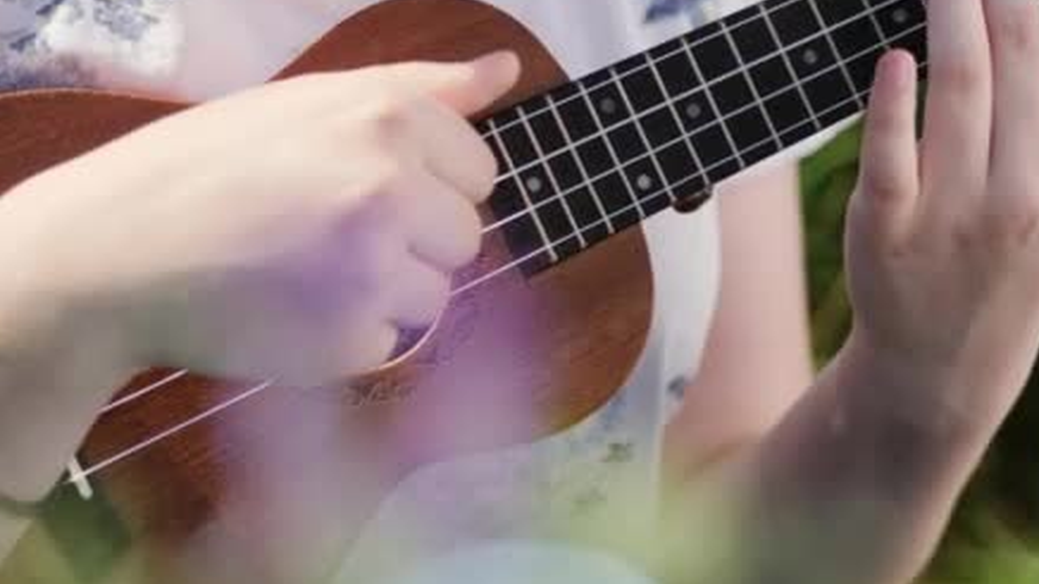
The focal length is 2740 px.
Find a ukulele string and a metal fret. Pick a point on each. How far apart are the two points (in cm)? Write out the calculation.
Ukulele string: pixel (494, 275), depth: about 83.3 cm
Metal fret: pixel (618, 163), depth: about 82.3 cm
Difference across the image: about 5.1 cm
Depth difference = 83.3 - 82.3 = 1.0 cm
Straight-line distance = sqrt(difference across the image^2 + depth difference^2) = sqrt(5.1^2 + 1.0^2) = 5.2 cm
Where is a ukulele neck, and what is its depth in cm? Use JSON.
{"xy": [756, 77], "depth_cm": 84.0}
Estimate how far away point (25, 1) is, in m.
0.82
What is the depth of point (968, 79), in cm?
80.6
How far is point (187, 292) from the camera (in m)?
0.71
